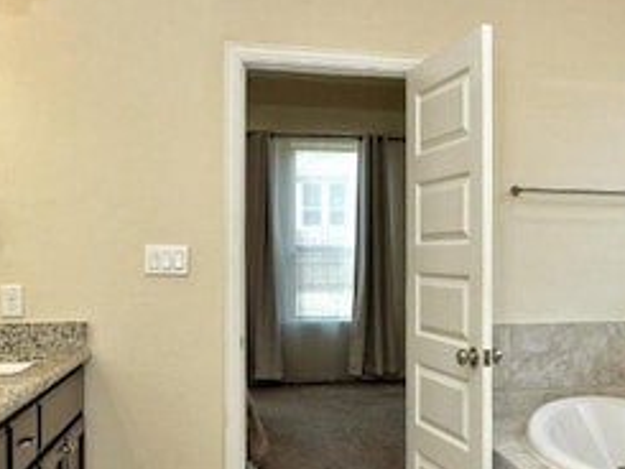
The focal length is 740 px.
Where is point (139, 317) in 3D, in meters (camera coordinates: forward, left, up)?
(2.90, 0.61, -0.31)

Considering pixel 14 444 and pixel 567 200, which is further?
pixel 567 200

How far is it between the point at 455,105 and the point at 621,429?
1.47 metres

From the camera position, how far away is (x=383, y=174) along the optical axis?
6.86 meters

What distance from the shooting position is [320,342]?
274 inches

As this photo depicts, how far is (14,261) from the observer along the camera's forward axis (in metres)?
2.88

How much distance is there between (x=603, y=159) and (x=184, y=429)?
80.8 inches

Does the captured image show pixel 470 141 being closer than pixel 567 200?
Yes

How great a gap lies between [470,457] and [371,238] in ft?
14.9

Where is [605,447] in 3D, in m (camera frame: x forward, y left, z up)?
(2.79, -1.18, -0.86)

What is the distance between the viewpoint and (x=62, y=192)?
2895 mm

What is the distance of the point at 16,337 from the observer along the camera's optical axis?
2.85m

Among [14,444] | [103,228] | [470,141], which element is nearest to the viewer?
[14,444]

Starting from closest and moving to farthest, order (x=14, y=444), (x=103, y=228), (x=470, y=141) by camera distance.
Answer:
(x=14, y=444)
(x=470, y=141)
(x=103, y=228)

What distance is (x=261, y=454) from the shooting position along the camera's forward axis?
4.14 m

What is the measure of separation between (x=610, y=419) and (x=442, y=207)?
113 centimetres

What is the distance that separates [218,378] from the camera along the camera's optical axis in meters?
2.90

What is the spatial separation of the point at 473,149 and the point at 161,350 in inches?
54.7

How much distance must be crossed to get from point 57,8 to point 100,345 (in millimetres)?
1231

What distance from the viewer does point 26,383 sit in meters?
2.09

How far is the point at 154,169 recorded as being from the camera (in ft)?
9.56

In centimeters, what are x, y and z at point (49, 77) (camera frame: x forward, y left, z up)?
(290, 91, 56)
